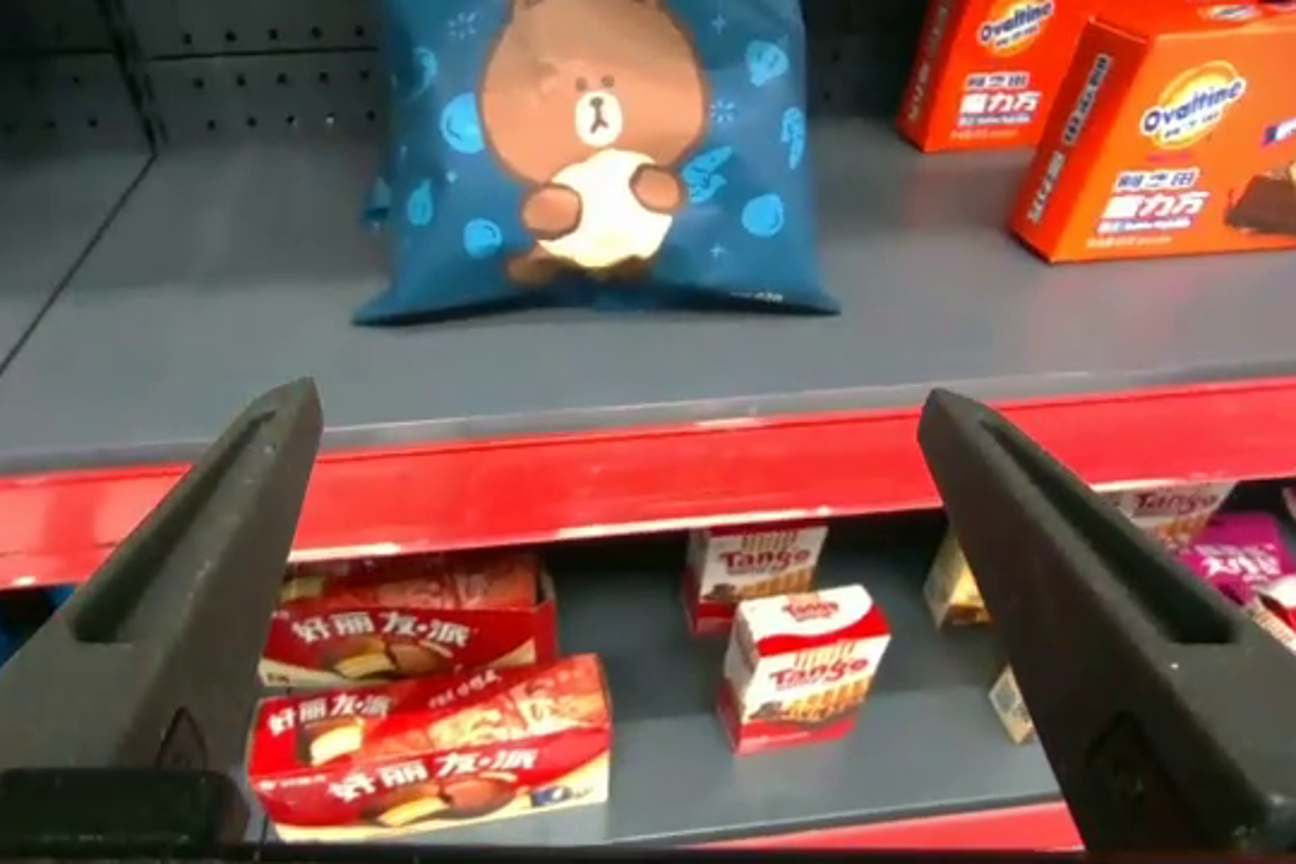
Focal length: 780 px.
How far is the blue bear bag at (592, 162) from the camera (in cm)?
32.5
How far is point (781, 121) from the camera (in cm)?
31.8
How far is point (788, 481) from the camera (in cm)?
30.6
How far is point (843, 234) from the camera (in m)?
0.409
